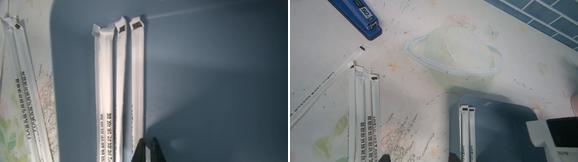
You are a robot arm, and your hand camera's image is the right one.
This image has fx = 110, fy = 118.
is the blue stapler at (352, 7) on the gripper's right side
no
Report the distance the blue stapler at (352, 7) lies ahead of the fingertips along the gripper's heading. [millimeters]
roughly 174 mm
